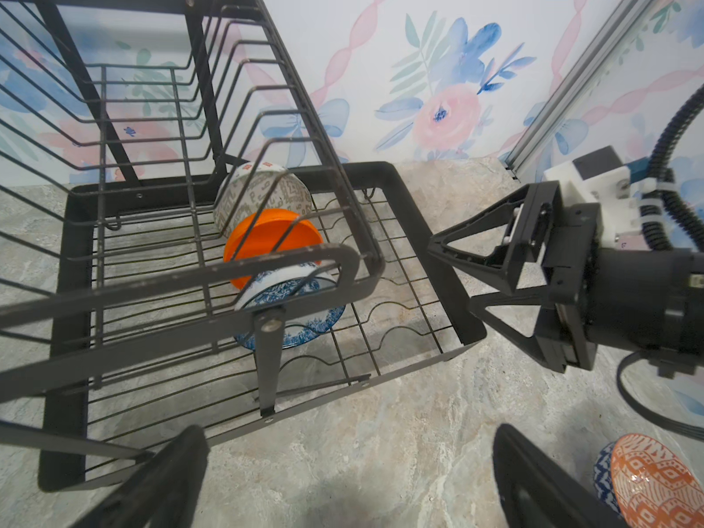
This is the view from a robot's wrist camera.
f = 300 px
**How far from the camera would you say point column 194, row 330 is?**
Roughly 4 inches from the viewpoint.

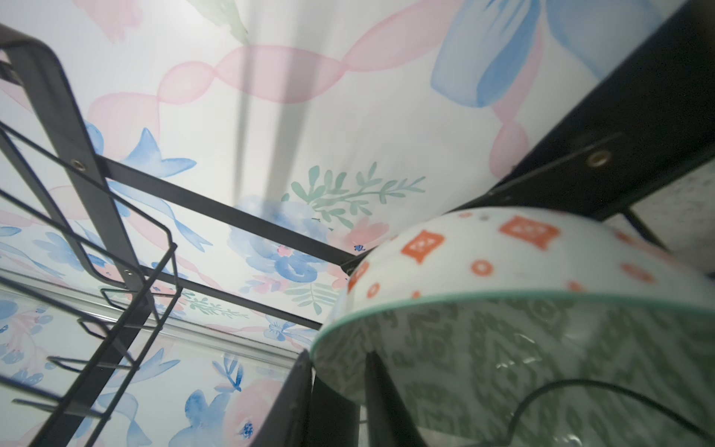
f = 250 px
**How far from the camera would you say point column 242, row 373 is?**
Roughly 23 inches from the viewpoint.

